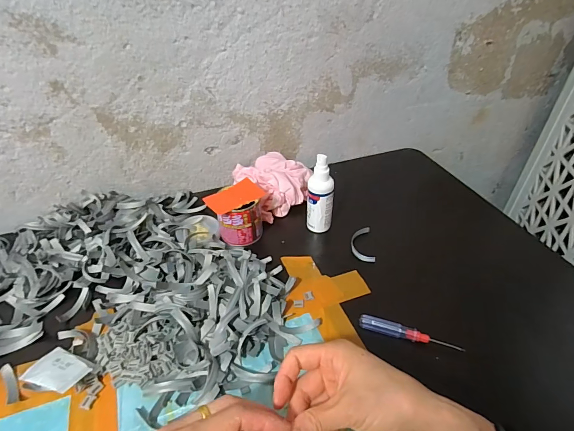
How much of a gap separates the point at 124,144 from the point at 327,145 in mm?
359

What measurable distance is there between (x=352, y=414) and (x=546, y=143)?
810 mm

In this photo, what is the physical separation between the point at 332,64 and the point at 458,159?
461mm

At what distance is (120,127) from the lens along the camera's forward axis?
53.4 centimetres

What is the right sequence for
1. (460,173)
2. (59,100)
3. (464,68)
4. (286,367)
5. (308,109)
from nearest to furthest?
1. (286,367)
2. (59,100)
3. (308,109)
4. (464,68)
5. (460,173)

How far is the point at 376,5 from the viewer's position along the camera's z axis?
0.553 metres

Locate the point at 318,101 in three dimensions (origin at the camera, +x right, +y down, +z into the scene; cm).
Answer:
(5.9, -20.6, 62.3)

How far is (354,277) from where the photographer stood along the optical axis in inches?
18.71

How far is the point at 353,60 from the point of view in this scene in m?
0.597

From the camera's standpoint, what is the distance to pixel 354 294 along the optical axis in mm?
457

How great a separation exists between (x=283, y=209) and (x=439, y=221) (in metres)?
0.275

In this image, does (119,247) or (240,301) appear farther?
(119,247)

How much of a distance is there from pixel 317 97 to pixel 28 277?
1.676 feet

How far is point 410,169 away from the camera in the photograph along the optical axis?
0.669 meters

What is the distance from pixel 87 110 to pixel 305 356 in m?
0.450

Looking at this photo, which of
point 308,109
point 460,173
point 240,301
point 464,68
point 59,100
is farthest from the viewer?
point 460,173

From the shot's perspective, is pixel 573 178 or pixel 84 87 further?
pixel 573 178

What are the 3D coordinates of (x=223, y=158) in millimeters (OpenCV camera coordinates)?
(-113, -102, 624)

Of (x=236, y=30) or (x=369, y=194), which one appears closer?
(x=236, y=30)

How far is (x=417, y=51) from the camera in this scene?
0.633 metres

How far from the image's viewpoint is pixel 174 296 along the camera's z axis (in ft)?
1.393

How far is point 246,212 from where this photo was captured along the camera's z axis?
19.38 inches

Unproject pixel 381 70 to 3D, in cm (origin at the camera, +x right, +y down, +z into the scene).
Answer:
(17.6, -26.9, 63.0)
